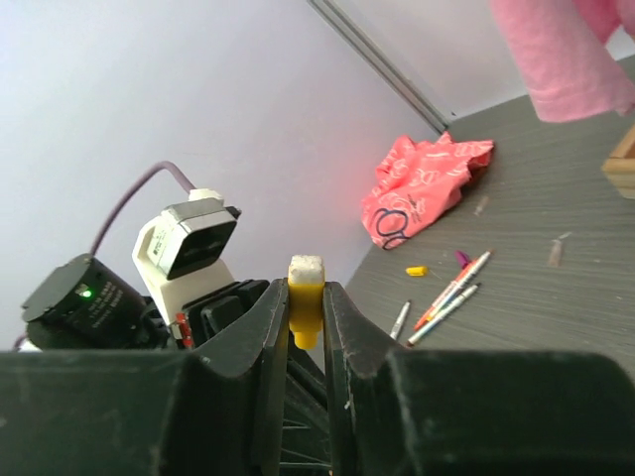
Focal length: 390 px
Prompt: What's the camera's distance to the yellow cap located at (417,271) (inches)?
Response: The camera is 25.4 in from the yellow cap located at (417,271).

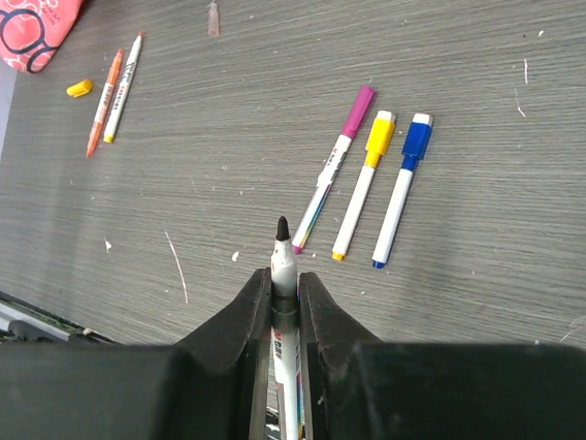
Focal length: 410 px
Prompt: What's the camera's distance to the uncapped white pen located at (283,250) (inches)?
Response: The camera is 4.8 in from the uncapped white pen located at (283,250).

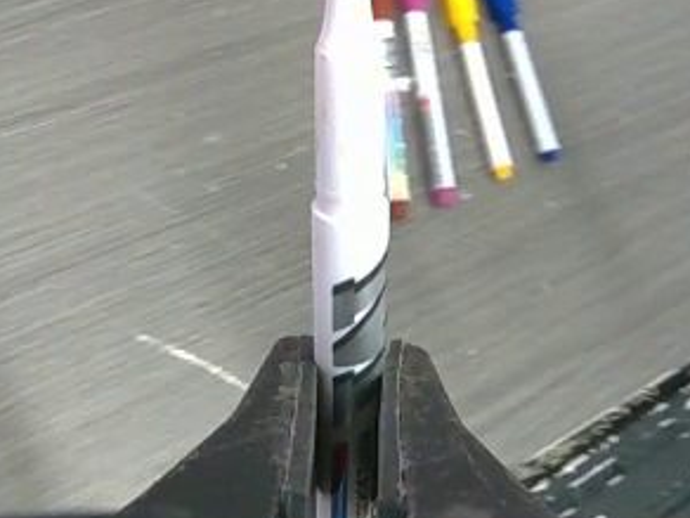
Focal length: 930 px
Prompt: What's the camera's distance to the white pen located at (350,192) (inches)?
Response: The camera is 4.5 in from the white pen located at (350,192).

